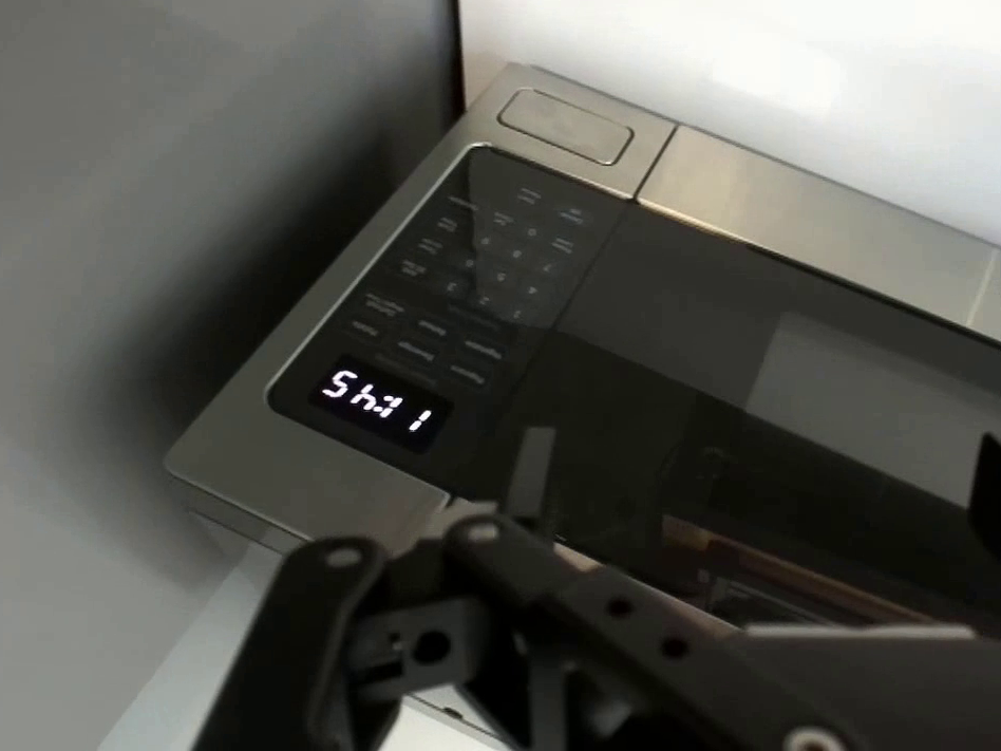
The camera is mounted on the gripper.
Is the wide rectangular button at 539,115 or the display at 383,404 the nearer one? Answer: the display
How much is the distance from the display at 383,404 to the wide rectangular button at 539,115? Answer: 18.0 cm
Give me the longest visible dimension of the display at 383,404. Answer: 5.0 cm
Does the display at 383,404 fit in 1 cm of space side to side? Answer: no
